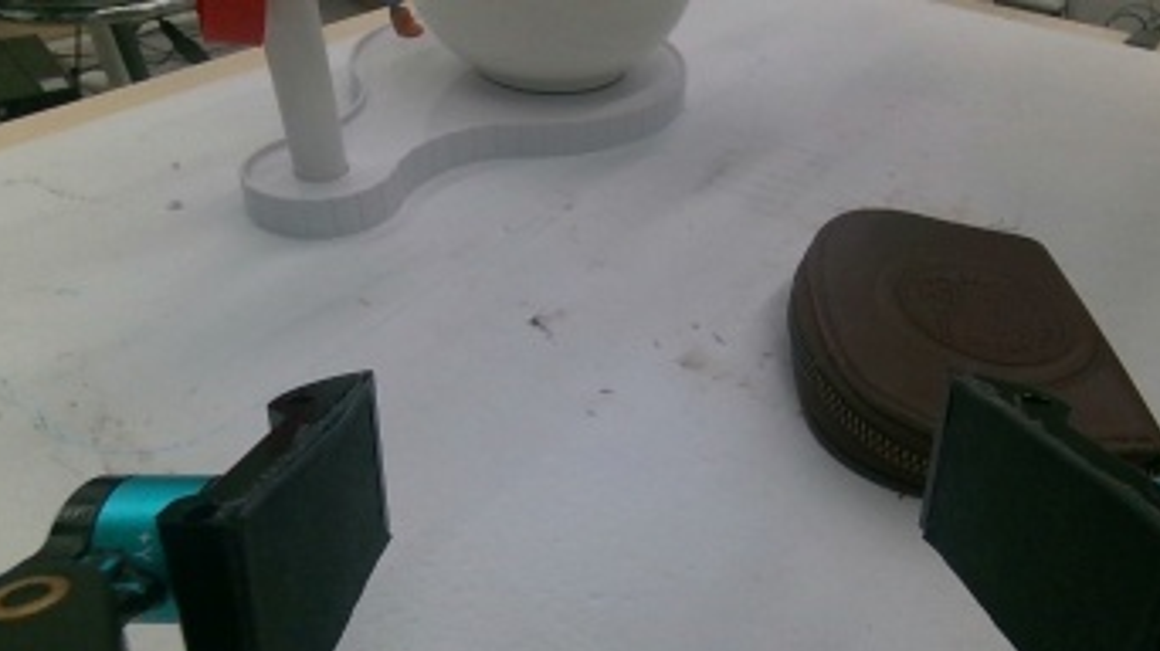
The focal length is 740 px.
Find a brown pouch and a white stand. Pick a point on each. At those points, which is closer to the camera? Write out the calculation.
Brown pouch: pixel (931, 296), depth ≈ 21.3 cm
White stand: pixel (439, 120), depth ≈ 31.5 cm
Depths: 21.3 < 31.5
Answer: brown pouch
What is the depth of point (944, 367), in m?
0.192
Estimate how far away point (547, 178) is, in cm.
31.2
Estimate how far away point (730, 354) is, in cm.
23.4
